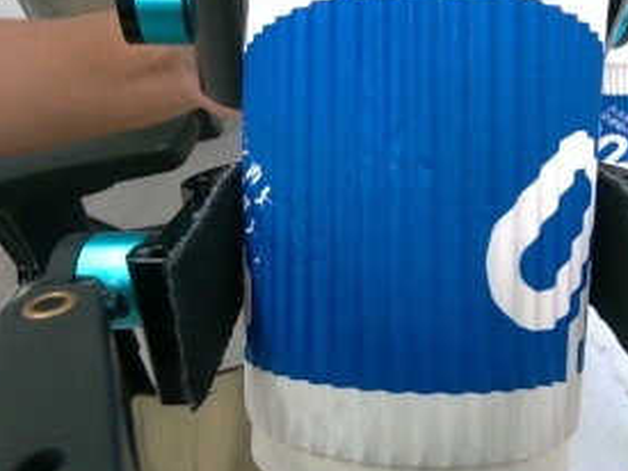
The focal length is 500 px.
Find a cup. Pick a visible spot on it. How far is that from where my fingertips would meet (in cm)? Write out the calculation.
Where the fingertips would meet: pixel (411, 252), depth: about 11.2 cm
Cup: pixel (403, 179), depth: about 7.4 cm
Forward = object depth - fingertip depth = 7.4 - 11.2 = -3.8 cm
Right of the fingertips: about -0.4 cm
Down from the fingertips: about -1.3 cm
Straight-line distance = sqrt(forward^2 + right^2 + down^2) = sqrt((-3.8)^2 + (-0.4)^2 + (-1.3)^2) = 4.0 cm
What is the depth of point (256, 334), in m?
0.087
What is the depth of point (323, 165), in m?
0.076
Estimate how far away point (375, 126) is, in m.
0.075
